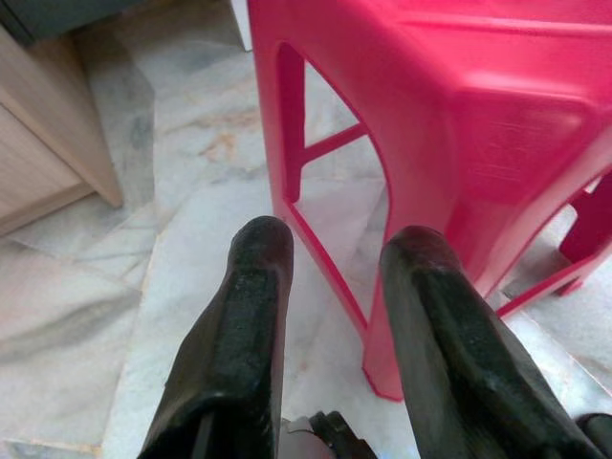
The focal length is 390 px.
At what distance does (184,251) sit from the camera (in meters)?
0.659

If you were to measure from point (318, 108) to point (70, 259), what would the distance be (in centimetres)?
53.5

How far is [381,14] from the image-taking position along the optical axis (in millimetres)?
178

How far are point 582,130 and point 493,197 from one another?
0.040 meters

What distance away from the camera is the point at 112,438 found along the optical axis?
0.529 meters

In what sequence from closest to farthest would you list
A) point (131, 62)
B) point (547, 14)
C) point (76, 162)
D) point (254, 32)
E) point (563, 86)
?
1. point (563, 86)
2. point (547, 14)
3. point (254, 32)
4. point (76, 162)
5. point (131, 62)

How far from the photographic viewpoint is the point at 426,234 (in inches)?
3.73

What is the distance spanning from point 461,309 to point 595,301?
24.77 inches

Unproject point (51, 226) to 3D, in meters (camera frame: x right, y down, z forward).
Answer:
(-0.473, -0.002, 0.712)

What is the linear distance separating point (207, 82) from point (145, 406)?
25.40 inches

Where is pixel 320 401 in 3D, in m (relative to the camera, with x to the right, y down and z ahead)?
(0.017, 0.234, 0.522)

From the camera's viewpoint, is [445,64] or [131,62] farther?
[131,62]

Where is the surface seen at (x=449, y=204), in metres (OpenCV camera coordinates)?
(0.066, -0.011, 0.181)

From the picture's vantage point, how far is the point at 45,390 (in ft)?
1.872

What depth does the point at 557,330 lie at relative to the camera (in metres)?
0.537

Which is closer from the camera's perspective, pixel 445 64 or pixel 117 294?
pixel 445 64

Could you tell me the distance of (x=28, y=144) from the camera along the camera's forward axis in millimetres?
527

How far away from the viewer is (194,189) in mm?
719

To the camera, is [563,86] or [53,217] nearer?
[563,86]

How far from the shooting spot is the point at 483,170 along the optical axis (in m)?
0.162

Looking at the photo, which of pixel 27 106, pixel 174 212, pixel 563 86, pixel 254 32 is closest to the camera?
pixel 563 86

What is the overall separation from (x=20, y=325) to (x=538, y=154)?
75.2 cm

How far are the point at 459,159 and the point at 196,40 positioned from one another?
0.922 meters
